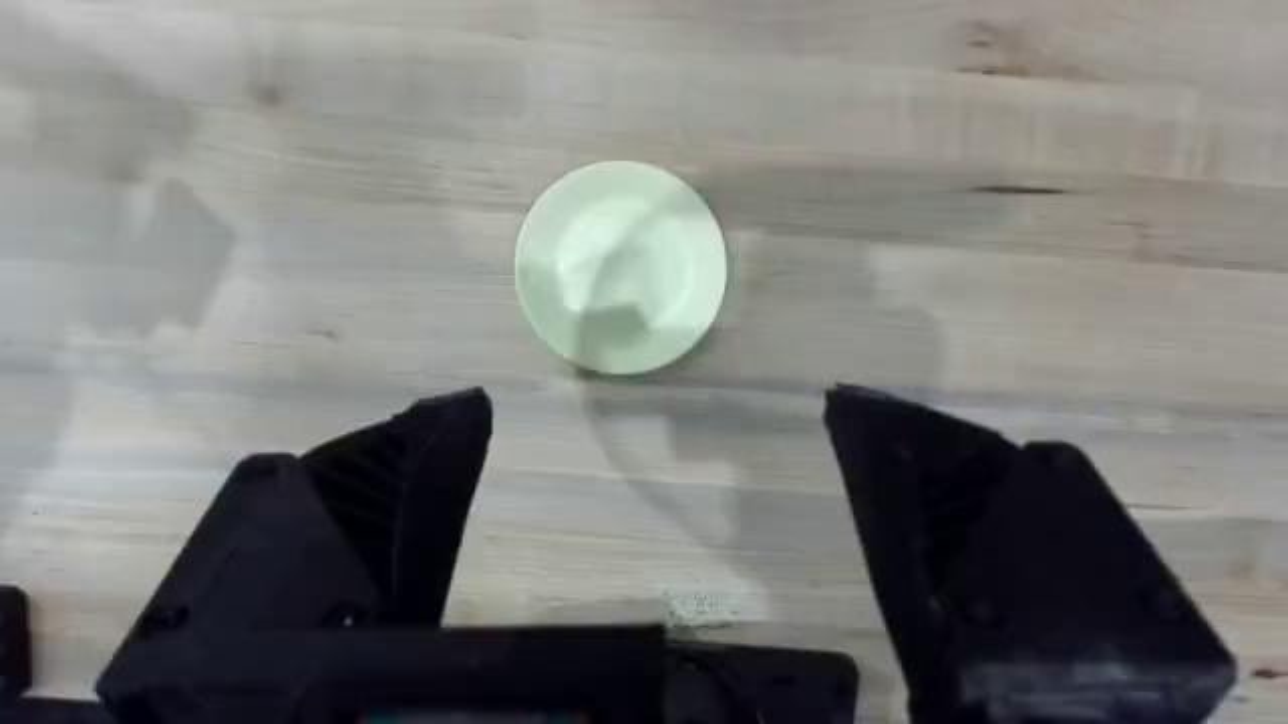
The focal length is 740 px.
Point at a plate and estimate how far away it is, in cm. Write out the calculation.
Pixel: (618, 252)
Endpoints: (621, 161), (621, 373)
Size in pixels = 373 - 161 = 212 px
Physical size ≈ 11.4 cm
Distance = focal length · physical size / size in pixels = 740 · 11.4 / 212 = 39.8 cm
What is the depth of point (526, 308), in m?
0.405
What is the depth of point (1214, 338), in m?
0.408
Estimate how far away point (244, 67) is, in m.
0.390
